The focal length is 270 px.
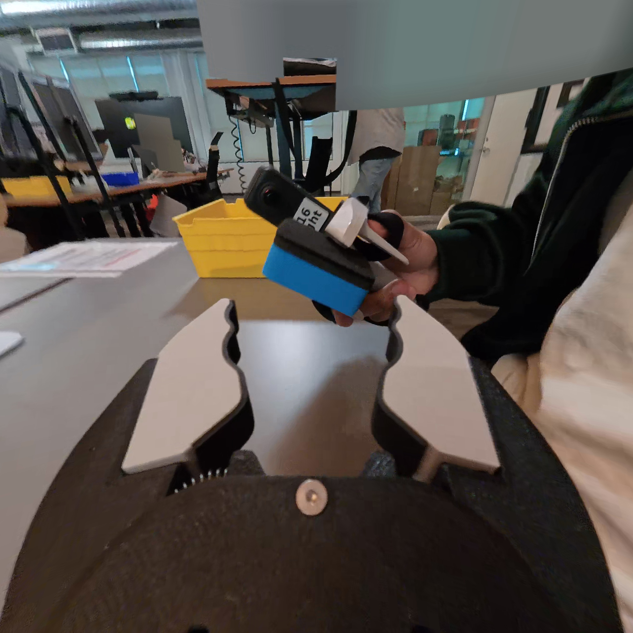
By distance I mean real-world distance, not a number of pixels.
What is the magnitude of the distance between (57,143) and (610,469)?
6.076ft

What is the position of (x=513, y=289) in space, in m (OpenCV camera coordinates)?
(0.218, -0.029, 0.294)

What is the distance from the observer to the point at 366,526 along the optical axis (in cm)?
4.6

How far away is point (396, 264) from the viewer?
9.55 inches

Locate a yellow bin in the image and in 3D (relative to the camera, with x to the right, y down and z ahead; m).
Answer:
(222, 246), at (-0.151, -0.112, 0.426)

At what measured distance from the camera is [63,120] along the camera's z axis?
119.1cm

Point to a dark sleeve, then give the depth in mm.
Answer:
(513,257), 298 mm

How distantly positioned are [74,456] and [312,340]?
9.75 inches

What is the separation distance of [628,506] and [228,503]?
0.249 meters

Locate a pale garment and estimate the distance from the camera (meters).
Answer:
[565,411], 0.200 meters

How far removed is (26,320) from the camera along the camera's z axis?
0.356m

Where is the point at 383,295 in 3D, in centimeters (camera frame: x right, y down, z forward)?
(5.6, -1.8, 21.9)

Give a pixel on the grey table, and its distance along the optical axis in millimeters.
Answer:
[103,335], 319 millimeters

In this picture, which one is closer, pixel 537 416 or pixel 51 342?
pixel 537 416

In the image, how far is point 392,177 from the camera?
3.980m

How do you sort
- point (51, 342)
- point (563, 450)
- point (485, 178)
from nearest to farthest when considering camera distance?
point (563, 450) < point (51, 342) < point (485, 178)

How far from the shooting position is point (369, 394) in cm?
23.4

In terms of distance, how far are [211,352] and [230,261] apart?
1.256 feet

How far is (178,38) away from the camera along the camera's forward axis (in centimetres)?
487.1

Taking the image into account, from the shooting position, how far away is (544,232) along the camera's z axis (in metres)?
0.257

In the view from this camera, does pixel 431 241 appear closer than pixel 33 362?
Yes
